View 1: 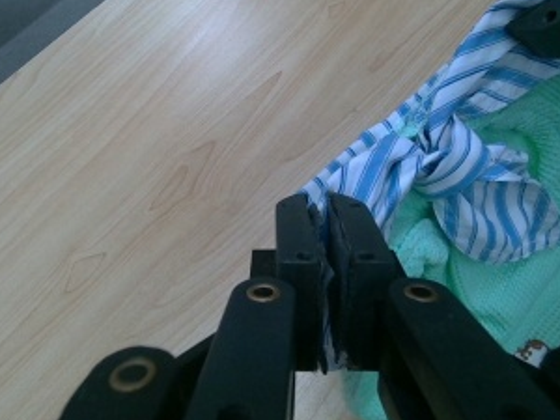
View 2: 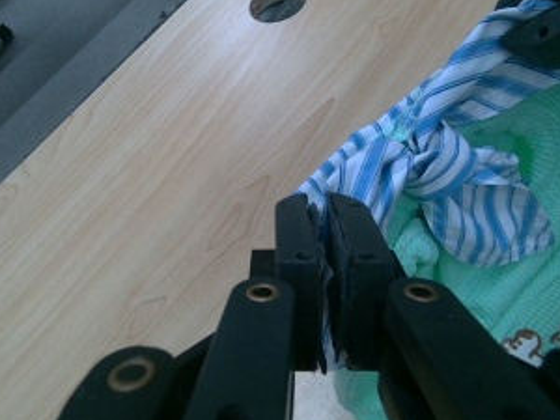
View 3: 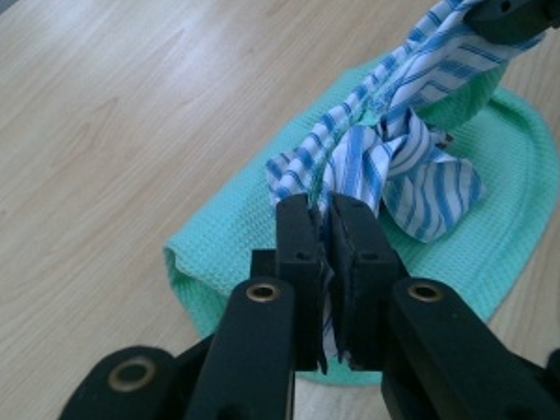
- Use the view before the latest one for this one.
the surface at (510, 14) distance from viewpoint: 0.118 metres.
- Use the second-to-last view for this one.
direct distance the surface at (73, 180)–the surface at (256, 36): 0.182 metres.
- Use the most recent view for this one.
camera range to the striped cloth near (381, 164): 0.101 metres.
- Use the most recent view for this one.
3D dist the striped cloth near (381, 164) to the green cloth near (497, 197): 0.112 metres.
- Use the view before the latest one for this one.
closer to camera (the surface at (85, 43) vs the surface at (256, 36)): The surface at (256, 36).
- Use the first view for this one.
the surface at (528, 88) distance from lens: 0.131 metres.
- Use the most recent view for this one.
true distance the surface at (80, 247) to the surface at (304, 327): 0.181 metres.
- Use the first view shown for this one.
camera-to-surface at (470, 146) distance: 0.102 metres.
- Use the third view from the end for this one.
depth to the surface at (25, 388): 0.218 metres.
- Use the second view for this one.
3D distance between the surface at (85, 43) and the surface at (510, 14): 1.421 metres.
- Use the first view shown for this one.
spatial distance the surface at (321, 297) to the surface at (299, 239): 0.012 metres.
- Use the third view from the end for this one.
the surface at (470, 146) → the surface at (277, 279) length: 0.063 metres.
